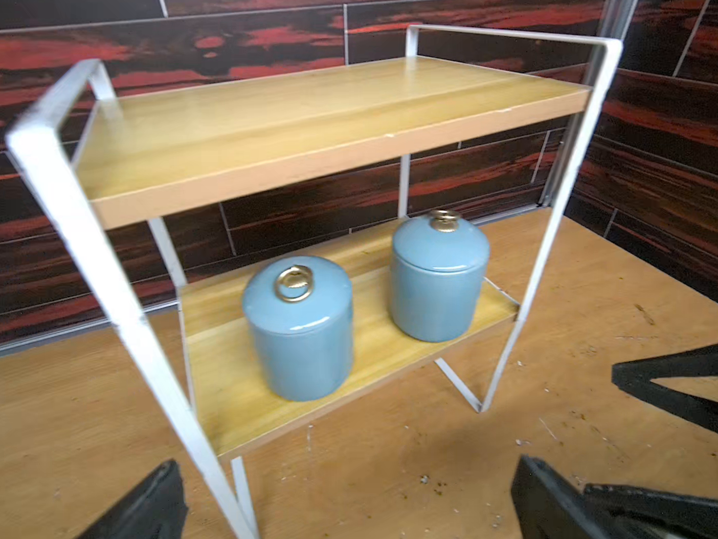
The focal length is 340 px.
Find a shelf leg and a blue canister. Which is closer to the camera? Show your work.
Shelf leg: pixel (456, 378), depth ≈ 45.4 cm
Blue canister: pixel (440, 258), depth ≈ 24.6 cm
Depths: 24.6 < 45.4
Answer: blue canister
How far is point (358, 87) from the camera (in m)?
0.248
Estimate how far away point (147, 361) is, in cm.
16.5
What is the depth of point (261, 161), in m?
0.145
